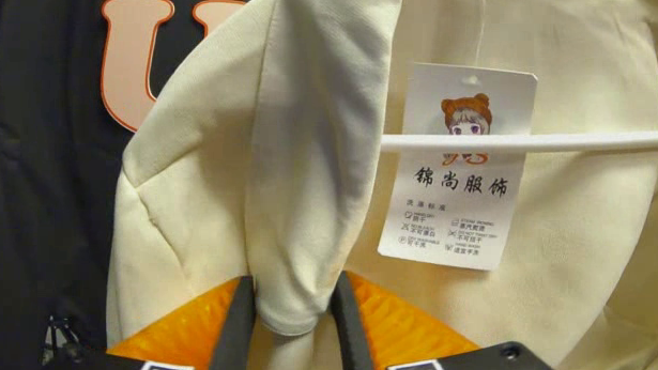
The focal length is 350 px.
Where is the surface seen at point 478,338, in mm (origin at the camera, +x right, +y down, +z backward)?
(70, 84, -134)

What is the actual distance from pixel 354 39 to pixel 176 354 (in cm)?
12.7

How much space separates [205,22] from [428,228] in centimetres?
62.8

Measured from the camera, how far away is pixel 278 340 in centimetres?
12.5

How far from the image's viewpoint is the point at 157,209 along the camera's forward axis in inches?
5.11

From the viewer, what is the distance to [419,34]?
126 mm

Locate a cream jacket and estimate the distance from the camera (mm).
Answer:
[572, 214], 126 mm

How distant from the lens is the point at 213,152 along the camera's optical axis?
13.6cm

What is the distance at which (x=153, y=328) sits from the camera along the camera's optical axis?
0.304ft

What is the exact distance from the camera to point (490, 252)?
13.4 cm

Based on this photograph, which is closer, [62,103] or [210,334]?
[210,334]

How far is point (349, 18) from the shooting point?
103 millimetres

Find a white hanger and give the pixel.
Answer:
(563, 140)

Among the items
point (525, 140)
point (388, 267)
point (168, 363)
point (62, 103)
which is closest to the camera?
point (168, 363)

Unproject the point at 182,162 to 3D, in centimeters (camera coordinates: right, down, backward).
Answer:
(-6.1, -0.9, -13.3)

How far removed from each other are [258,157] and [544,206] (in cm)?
12.5

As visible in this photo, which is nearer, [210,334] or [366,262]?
[210,334]

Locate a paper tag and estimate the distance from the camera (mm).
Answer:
(460, 181), 135 mm

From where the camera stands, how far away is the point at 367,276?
0.15 m

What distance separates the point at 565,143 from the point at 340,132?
9.6 cm
